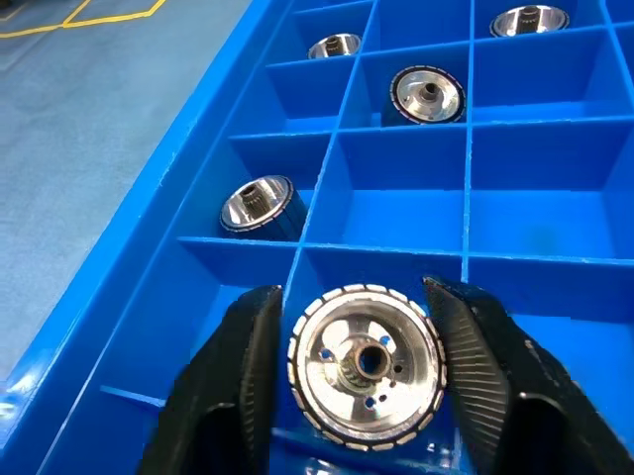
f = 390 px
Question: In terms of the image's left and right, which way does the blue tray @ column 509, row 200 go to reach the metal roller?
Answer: left

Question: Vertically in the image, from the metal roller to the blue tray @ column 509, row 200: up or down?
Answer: up

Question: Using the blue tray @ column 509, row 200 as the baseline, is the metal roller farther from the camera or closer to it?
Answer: closer

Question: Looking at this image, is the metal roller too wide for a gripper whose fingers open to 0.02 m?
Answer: yep

